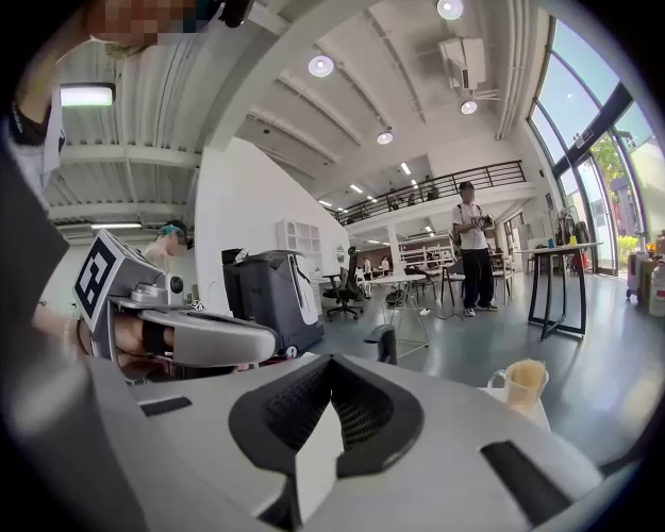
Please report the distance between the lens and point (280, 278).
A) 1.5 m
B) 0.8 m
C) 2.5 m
A)
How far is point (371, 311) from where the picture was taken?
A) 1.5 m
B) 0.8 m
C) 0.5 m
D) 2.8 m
D)
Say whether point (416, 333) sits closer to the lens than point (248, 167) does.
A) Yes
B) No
A)
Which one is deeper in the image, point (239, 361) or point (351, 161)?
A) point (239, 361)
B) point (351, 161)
B)
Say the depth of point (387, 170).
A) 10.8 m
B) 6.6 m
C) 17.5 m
B)
